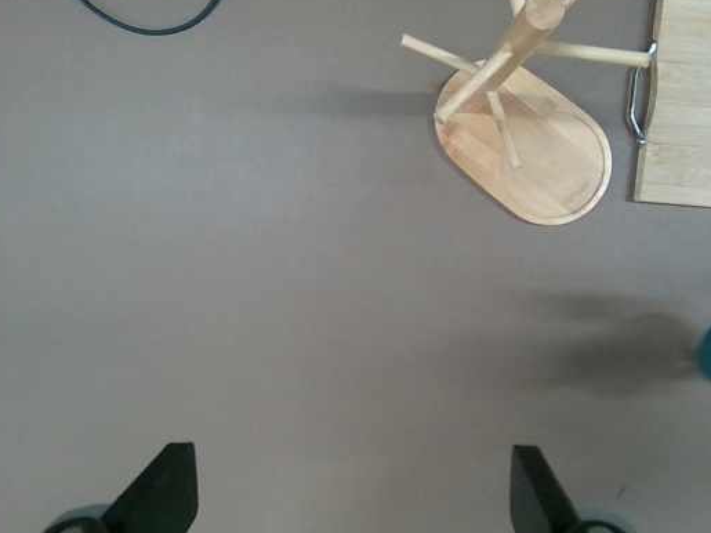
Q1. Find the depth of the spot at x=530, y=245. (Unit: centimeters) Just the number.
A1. 61.7

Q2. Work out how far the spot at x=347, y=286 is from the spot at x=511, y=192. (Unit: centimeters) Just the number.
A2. 21.9

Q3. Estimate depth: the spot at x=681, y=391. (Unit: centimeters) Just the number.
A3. 62.5

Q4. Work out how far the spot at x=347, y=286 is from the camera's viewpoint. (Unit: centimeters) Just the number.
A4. 63.4

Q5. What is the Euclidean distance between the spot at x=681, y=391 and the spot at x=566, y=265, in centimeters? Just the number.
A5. 21.3

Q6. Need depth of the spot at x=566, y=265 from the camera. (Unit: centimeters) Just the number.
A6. 61.7

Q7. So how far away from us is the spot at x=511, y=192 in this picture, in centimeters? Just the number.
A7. 60.3

